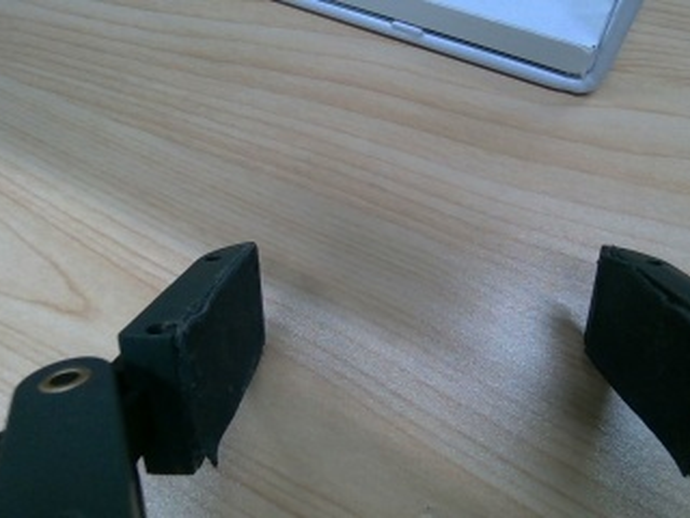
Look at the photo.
How far away does the spot at pixel 374,320 sit from the point where this was shot?
(A) 6 cm (B) 20 cm (C) 11 cm
=> (C)
How far away does the spot at pixel 466,493 sit from the point where this was shot?
(A) 5 cm (B) 14 cm (C) 9 cm (D) 23 cm
=> (C)
How far away does the spot at pixel 313,458 sit from the point where this was shot?
(A) 6 cm (B) 15 cm (C) 9 cm
=> (C)
How far away does the spot at pixel 350,409 sit from the point where this was shot?
(A) 5 cm (B) 10 cm
=> (B)
How far away does the spot at pixel 572,141 sit from the point where this was shot?
(A) 21 cm (B) 7 cm (C) 4 cm (D) 12 cm
=> (D)
How far away does the spot at pixel 121,89 sit from the point where this was shot?
(A) 23 cm (B) 9 cm (C) 36 cm (D) 15 cm
=> (D)
How far is the spot at pixel 74,391 from where the picture was taken?
(A) 6 cm (B) 13 cm (C) 26 cm (D) 54 cm
=> (A)
Distance of the spot at pixel 121,89 relative to the spot at pixel 374,320?
(A) 7 cm (B) 11 cm (C) 5 cm
=> (B)
